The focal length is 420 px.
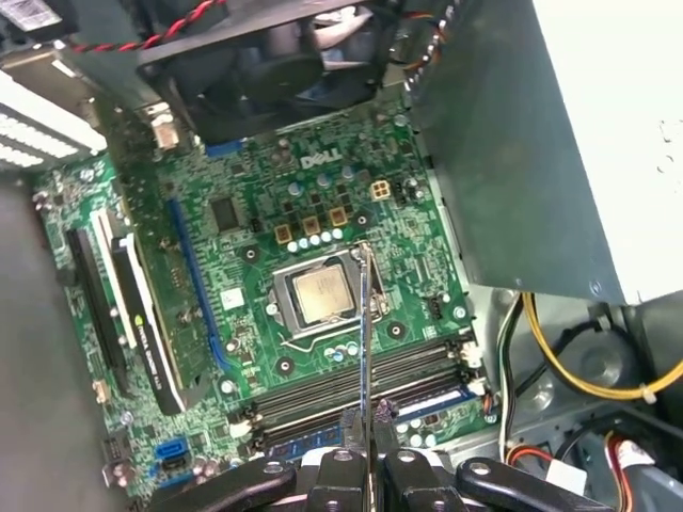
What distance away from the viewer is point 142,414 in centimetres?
26.6

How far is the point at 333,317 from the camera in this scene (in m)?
0.27

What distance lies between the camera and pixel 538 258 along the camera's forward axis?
0.19 m

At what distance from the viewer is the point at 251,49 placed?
159 millimetres

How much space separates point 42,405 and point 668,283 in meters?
0.29

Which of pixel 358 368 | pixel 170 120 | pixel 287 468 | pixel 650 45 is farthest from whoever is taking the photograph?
pixel 358 368

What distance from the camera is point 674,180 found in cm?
13.8

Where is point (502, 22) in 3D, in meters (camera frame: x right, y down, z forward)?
(0.061, -0.090, 0.158)

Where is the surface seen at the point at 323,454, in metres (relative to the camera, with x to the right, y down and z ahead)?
(-0.005, 0.056, 0.122)

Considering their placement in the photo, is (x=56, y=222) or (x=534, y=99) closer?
(x=534, y=99)

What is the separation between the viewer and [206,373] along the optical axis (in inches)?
9.59

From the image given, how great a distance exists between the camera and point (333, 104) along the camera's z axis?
0.22m

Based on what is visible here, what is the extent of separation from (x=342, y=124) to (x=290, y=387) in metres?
0.17

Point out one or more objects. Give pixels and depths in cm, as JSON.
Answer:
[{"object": "CPU socket", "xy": [318, 293], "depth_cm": 26.8}, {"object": "green motherboard", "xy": [244, 203], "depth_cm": 27.2}]

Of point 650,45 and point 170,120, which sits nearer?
point 650,45

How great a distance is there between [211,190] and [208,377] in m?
0.12

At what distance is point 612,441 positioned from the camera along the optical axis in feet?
0.78

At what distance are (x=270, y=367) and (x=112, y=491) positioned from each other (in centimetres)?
11.9
